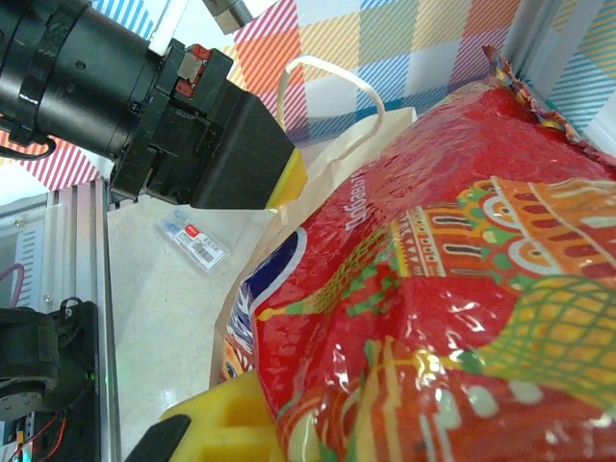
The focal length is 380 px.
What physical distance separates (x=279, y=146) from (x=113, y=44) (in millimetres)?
80

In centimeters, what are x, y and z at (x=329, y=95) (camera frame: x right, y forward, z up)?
(4.2, 61.2, 22.1)

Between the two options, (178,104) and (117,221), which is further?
(117,221)

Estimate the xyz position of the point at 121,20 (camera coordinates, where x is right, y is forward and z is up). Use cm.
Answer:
(-20.8, 42.8, 24.2)

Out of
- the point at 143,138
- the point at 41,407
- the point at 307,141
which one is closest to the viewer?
the point at 143,138

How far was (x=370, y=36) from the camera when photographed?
0.54 meters

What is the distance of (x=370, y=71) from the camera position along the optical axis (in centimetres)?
59.6

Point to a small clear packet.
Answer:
[194, 242]

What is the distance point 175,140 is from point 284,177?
2.52 inches

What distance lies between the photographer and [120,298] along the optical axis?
1.641 ft

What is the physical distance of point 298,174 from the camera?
201 millimetres

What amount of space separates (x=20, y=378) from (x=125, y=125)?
297mm

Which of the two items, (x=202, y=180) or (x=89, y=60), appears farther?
(x=202, y=180)

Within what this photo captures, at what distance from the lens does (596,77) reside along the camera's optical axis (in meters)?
0.54

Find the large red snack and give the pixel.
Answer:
[462,290]

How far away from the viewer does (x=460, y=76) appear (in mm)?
664

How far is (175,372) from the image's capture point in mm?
445

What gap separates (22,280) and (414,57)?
67.3 cm

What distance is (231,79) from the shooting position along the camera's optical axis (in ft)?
1.75
